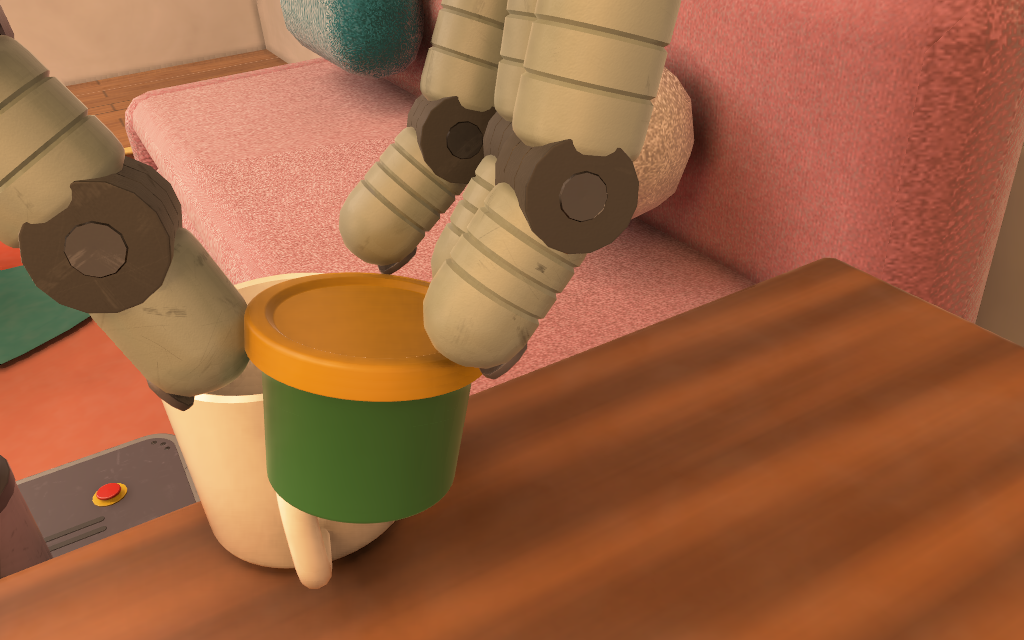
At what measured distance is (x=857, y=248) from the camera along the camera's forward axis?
101.4 cm

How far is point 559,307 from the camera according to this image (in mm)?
1164

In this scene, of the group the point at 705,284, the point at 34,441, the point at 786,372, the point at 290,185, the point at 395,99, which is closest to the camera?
the point at 786,372

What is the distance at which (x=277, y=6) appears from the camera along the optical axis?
13.971 feet

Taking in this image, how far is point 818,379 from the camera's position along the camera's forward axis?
411 mm

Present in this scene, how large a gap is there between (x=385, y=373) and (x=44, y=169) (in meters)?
0.084

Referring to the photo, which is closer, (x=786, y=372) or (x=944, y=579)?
(x=944, y=579)

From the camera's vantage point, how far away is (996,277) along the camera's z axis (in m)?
1.268

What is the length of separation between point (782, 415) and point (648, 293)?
0.798 meters

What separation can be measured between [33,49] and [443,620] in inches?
187.24

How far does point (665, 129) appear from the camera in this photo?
3.485 ft

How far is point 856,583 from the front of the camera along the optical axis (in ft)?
1.004

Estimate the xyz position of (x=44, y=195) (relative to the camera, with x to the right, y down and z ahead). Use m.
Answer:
(-0.100, -0.027, 0.180)

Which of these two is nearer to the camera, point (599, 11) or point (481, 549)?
point (599, 11)

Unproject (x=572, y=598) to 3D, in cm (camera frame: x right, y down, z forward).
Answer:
(2.2, 10.2, 30.8)

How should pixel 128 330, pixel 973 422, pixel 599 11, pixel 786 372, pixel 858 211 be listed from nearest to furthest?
pixel 599 11, pixel 128 330, pixel 973 422, pixel 786 372, pixel 858 211

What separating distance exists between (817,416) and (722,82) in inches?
32.56

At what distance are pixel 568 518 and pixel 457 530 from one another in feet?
0.149

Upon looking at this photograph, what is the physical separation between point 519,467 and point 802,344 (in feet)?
0.558

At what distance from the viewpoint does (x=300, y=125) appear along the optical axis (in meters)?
1.921

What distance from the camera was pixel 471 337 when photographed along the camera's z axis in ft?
0.601

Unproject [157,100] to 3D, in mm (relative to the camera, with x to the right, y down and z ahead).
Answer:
(-914, -566, 2171)

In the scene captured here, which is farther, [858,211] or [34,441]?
[34,441]
